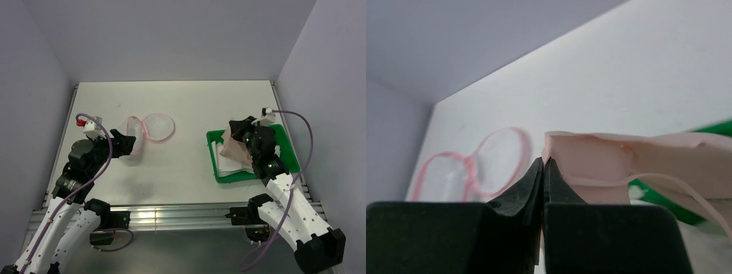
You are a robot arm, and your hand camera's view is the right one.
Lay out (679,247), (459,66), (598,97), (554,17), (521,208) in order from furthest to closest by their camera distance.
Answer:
(459,66) → (554,17) → (598,97) → (521,208) → (679,247)

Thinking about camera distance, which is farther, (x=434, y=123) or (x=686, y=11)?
(x=434, y=123)

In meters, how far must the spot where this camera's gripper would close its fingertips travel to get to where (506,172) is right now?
0.37

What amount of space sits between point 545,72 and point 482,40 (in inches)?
8.01

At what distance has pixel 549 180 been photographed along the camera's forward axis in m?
0.10

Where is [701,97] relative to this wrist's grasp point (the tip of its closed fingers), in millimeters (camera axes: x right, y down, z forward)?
(221, -75, 175)

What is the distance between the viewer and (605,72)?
44.8cm

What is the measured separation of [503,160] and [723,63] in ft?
1.47

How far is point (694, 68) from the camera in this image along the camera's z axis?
0.35 m

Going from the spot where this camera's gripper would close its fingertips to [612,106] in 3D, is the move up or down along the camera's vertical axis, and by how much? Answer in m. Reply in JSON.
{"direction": "up", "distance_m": 0.072}

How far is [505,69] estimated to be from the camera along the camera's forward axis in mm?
684

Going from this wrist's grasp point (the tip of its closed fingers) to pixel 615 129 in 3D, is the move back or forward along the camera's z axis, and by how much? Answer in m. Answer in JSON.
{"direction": "forward", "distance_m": 0.238}

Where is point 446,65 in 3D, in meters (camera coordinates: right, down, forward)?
(-0.339, -0.223, 0.705)

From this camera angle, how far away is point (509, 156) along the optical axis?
522 millimetres

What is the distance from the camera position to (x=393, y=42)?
0.63m

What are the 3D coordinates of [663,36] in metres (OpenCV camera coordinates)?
(0.197, -0.179, 0.401)

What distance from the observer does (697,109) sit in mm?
321

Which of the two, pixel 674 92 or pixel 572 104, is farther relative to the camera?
pixel 572 104

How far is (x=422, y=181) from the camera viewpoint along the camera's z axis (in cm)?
57.0

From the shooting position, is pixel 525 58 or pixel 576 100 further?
pixel 525 58

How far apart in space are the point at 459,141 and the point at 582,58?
17.30 inches

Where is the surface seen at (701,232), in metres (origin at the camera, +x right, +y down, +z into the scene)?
(0.161, 0.105, 0.243)

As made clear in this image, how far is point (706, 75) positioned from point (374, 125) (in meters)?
0.95

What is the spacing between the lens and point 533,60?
614 millimetres

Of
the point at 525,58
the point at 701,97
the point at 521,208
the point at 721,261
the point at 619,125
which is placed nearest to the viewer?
the point at 521,208

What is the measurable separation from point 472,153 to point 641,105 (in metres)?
0.45

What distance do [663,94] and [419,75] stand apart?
0.76 metres
